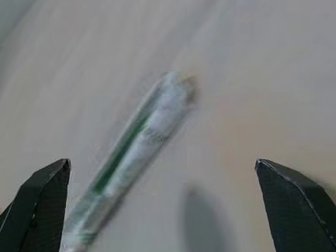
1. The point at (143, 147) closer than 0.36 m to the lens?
yes
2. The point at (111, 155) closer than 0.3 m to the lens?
yes
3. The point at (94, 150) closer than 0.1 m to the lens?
no
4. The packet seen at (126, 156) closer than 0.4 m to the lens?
yes
